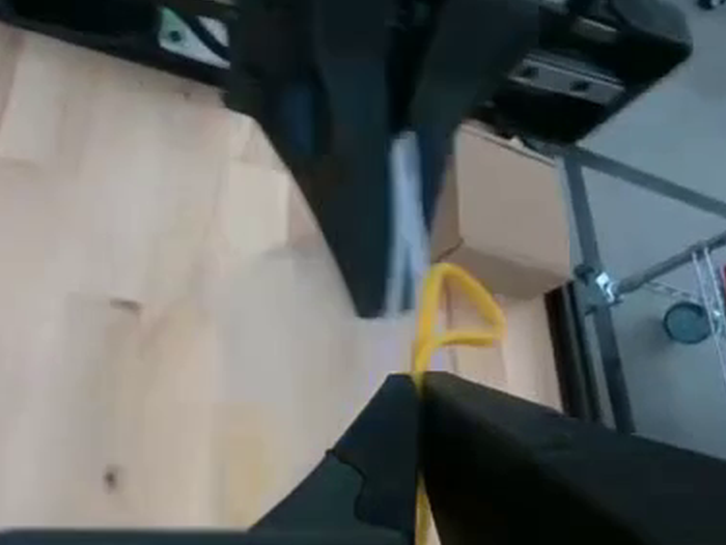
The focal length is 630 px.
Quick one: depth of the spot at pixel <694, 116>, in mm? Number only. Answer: 2430
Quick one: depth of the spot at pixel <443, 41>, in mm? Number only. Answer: 155
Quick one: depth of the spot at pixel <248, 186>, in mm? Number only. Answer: 423
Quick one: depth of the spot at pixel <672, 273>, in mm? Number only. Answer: 1485
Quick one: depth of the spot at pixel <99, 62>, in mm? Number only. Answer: 407
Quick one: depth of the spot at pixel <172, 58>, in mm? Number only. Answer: 428
